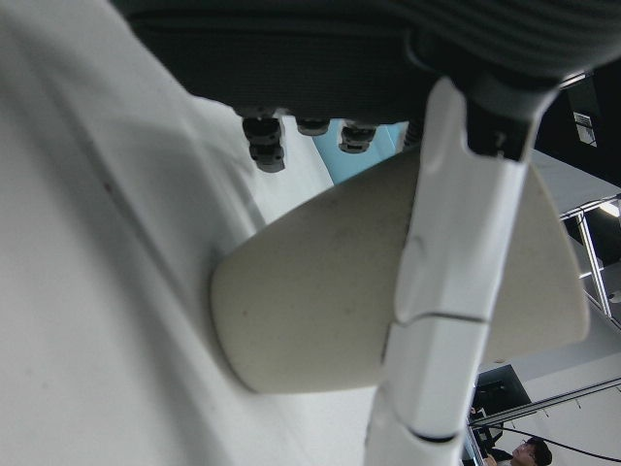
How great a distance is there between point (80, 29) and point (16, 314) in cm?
10.2

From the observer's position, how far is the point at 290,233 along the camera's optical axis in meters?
0.148

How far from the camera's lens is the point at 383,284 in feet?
0.432

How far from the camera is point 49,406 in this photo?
0.087 metres

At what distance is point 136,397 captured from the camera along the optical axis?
0.359ft

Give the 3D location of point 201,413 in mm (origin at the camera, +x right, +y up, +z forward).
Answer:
(-32, -53, 132)

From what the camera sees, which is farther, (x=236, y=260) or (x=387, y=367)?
(x=236, y=260)

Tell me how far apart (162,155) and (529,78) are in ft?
0.412

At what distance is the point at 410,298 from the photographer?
111 millimetres

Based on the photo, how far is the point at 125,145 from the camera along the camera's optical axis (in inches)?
5.75

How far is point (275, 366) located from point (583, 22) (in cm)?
12.4

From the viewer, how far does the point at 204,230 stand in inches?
6.99

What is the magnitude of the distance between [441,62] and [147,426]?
0.110 meters

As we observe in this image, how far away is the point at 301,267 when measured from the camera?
5.55 inches

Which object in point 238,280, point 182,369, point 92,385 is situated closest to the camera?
point 92,385

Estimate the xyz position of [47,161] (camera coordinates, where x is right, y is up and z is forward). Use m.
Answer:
(-0.065, 0.017, 0.110)

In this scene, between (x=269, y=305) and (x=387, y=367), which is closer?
(x=387, y=367)

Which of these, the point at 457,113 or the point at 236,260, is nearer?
the point at 457,113

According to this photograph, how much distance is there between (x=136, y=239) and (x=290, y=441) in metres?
0.104

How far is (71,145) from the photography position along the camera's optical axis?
0.121 metres

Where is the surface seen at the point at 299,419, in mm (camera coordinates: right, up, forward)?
(-6, -82, 195)

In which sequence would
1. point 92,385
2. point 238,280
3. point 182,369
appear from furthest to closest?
1. point 238,280
2. point 182,369
3. point 92,385
